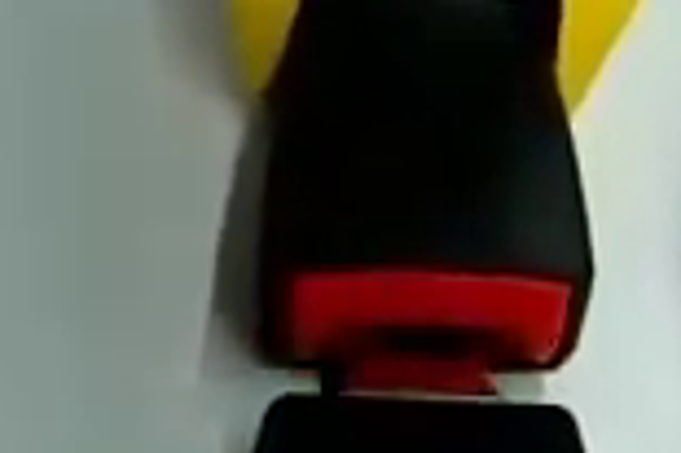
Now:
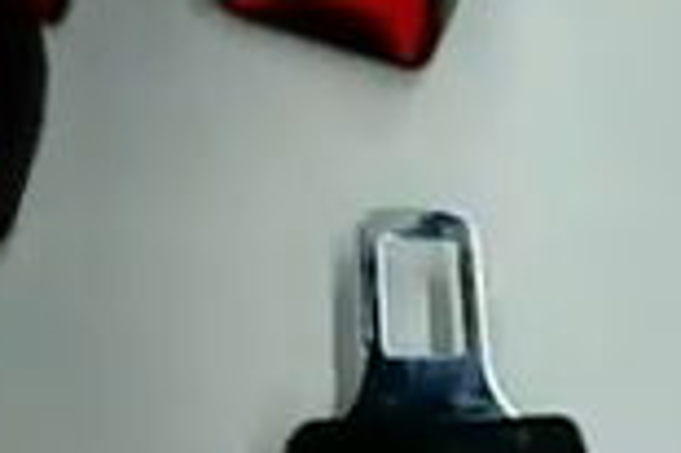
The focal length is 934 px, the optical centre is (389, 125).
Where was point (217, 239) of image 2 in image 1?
out of view
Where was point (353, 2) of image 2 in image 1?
out of view
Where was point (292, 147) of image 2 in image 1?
out of view
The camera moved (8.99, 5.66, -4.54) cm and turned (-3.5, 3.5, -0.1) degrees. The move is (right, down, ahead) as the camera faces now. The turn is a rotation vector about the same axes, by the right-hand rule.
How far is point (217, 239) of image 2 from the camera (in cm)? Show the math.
In image 1: out of view, so can't triangulate
Depth by eye ≈ 18.1 cm
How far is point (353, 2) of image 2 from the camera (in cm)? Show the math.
In image 1: out of view, so can't triangulate
Depth by eye ≈ 19.9 cm
